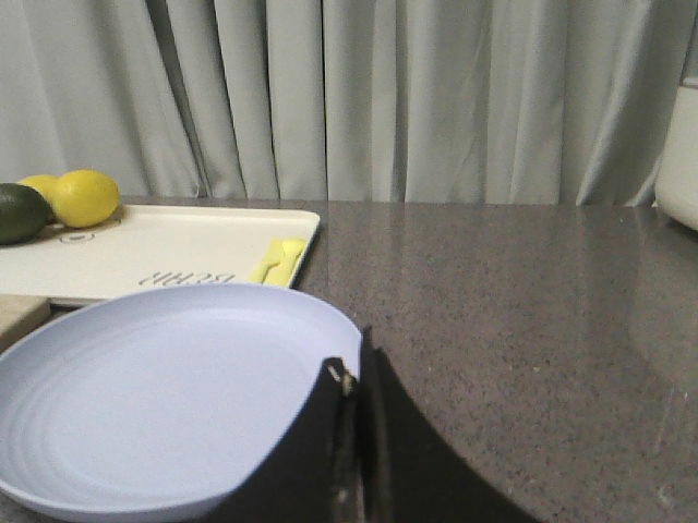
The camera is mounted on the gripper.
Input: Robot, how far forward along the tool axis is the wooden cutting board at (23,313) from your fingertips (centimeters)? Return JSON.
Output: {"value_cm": 28.1}
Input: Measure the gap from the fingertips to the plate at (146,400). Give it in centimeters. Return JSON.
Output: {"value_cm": 26.3}
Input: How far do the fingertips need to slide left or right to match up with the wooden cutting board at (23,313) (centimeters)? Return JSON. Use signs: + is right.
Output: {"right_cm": -25.8}
